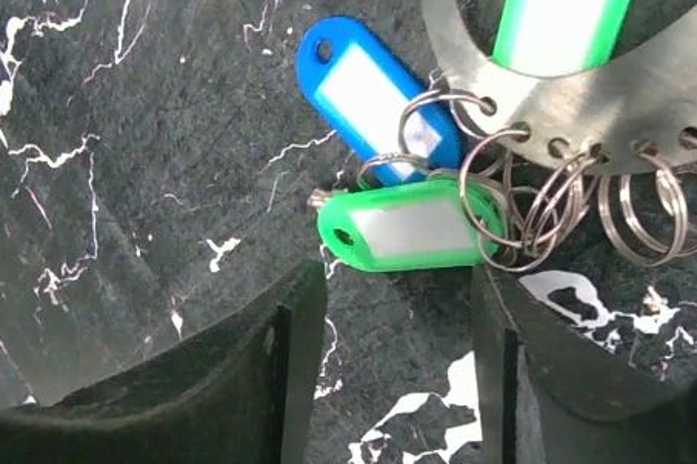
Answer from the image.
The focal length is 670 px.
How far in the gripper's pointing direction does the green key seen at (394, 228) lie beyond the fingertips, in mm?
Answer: 8 millimetres
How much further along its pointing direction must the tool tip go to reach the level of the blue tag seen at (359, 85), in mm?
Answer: 33 millimetres
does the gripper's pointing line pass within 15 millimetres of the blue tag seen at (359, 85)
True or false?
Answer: false
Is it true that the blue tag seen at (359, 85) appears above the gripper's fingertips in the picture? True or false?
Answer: true
